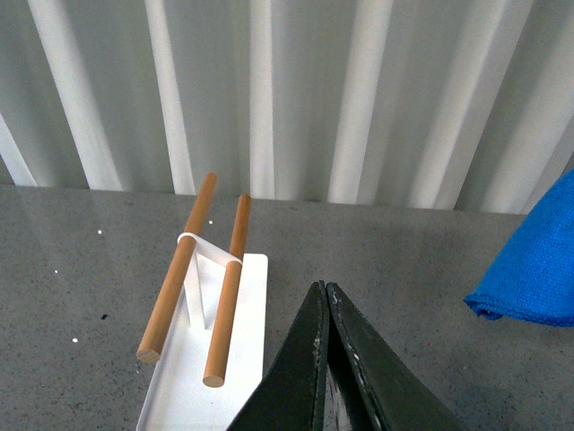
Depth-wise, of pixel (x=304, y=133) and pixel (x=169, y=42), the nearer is pixel (x=169, y=42).
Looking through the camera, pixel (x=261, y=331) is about 40.4cm away.
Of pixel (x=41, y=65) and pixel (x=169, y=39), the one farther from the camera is pixel (x=41, y=65).
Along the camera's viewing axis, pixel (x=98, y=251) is 51.5cm out.
